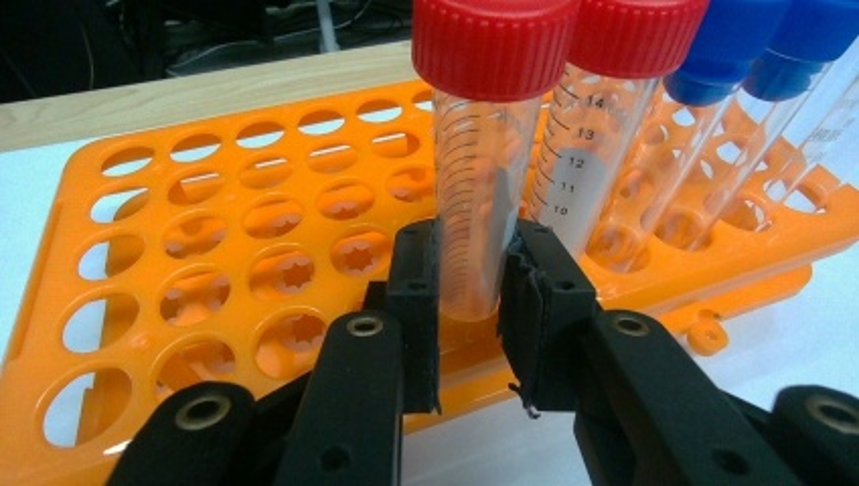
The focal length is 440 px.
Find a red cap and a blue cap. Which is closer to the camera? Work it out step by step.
Red cap: pixel (491, 45), depth: about 4.5 cm
Blue cap: pixel (740, 23), depth: about 7.1 cm
Compare the depths: 4.5 < 7.1
Answer: red cap
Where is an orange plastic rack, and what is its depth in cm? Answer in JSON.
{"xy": [227, 217], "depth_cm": 13.5}
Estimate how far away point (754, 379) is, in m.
0.148
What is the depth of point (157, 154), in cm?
15.4
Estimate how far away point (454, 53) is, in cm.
4.7
